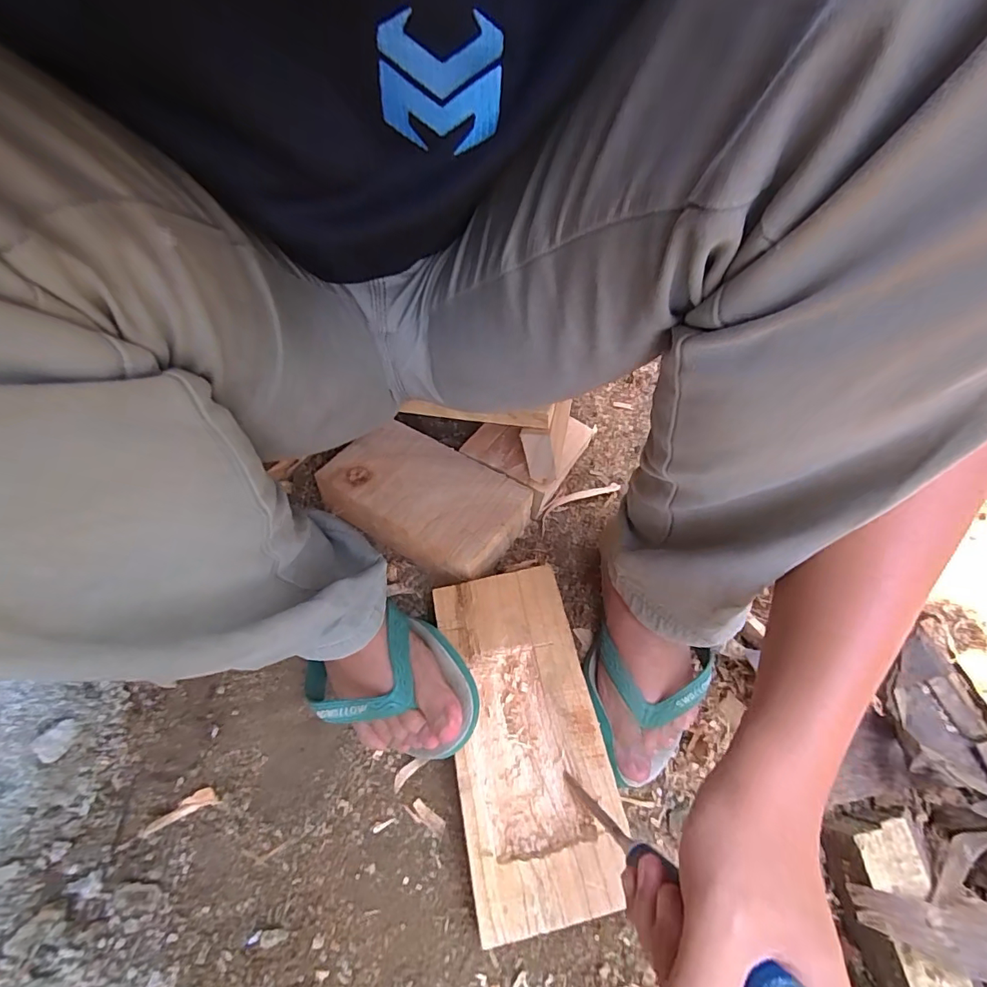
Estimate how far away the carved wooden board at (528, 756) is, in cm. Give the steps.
Edge pixels: (506, 574), (559, 930)
Physical size ≈ 29.6 cm
Size in pixels = √((559 - 506)² + (930 - 574)²) = 360 px
Focal length ≈ 490 px
Distance = focal length × physical size / size in pixels = 490 × 29.6 / 360 = 40.3 cm
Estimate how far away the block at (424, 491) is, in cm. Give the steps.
Edge pixels: (332, 457), (509, 549)
Physical size ≈ 21.6 cm
Size in pixels = √((509 - 332)² + (549 - 457)²) = 199 px
Distance = focal length × physical size / size in pixels = 490 × 21.6 / 199 = 53.2 cm
